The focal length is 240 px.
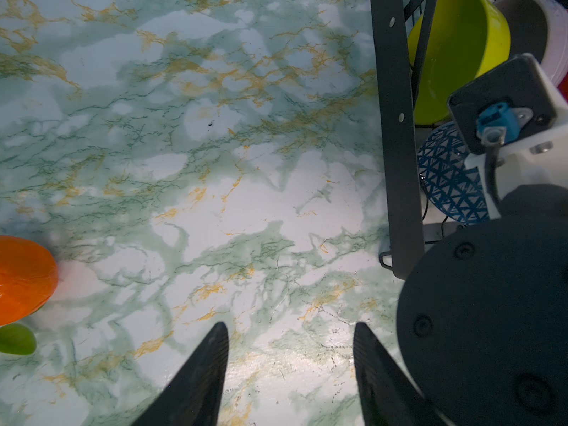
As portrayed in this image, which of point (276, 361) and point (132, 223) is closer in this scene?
point (132, 223)

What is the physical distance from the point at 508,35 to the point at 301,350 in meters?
0.34

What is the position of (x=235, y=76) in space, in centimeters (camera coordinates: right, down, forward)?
(-5.4, -14.4, 26.1)

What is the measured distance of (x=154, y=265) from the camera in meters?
0.24

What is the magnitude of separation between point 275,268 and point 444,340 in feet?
0.67

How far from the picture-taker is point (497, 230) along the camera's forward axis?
0.07 meters

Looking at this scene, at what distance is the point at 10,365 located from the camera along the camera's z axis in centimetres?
21.5

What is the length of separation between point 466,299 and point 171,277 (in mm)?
242

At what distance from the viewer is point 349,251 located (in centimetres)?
28.0

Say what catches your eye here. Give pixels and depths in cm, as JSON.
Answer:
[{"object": "leafy twig", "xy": [12, 339], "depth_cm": 20.4}, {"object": "green-veined marble tabletop", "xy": [192, 165], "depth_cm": 25.0}]

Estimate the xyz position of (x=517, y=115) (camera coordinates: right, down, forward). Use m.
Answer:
(0.103, -0.040, 0.102)

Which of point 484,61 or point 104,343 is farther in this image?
point 104,343

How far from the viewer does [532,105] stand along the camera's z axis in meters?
0.10

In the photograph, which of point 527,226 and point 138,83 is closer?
point 527,226

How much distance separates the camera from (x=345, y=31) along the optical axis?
0.948 ft

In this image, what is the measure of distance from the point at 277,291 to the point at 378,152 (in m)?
0.20

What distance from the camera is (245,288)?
256mm

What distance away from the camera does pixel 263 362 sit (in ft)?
0.84
